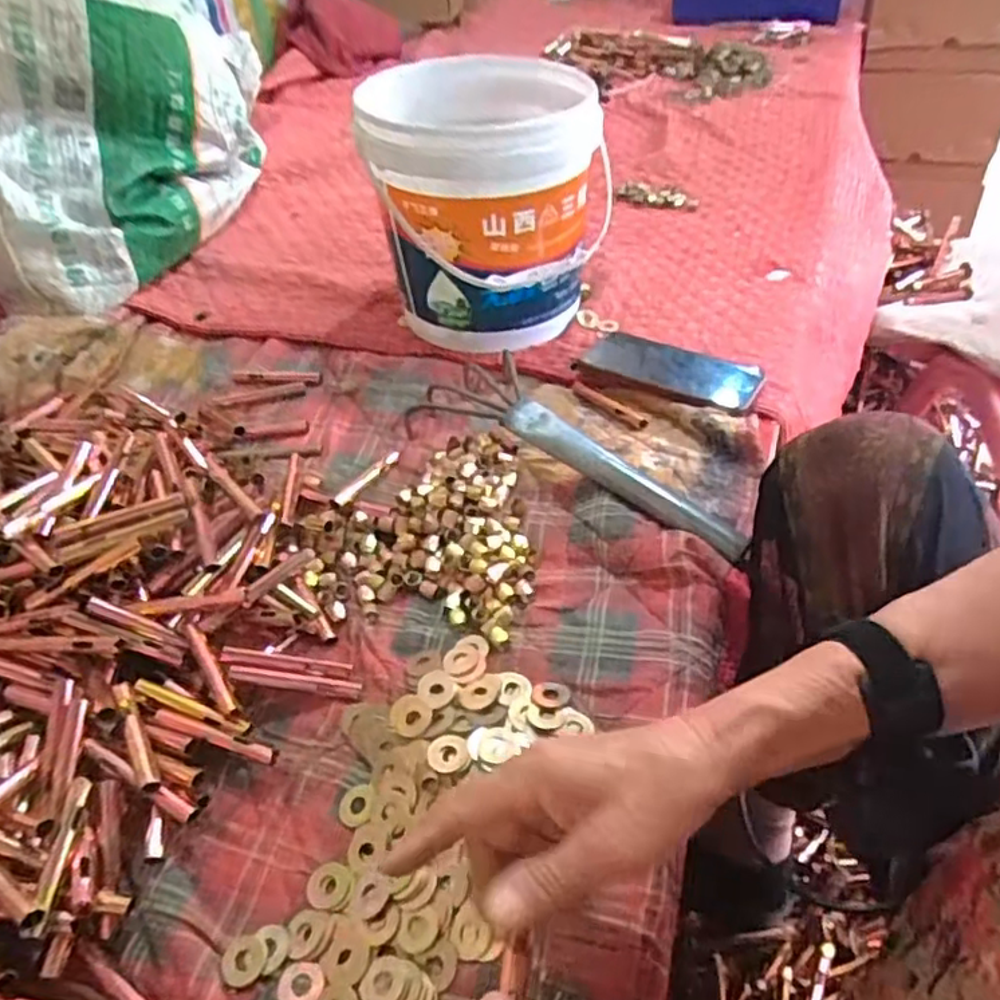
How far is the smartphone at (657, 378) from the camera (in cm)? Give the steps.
Opposite edges: (584, 352), (758, 395)
True size across the view ≈ 16.2 cm
Size in the image = sqrt((758 - 584)^2 + (395 - 352)^2) = 179 px
Focal length ≈ 750 px
Distance = focal length * true size / size in the image = 750 * 16.2 / 179 = 67.9 cm
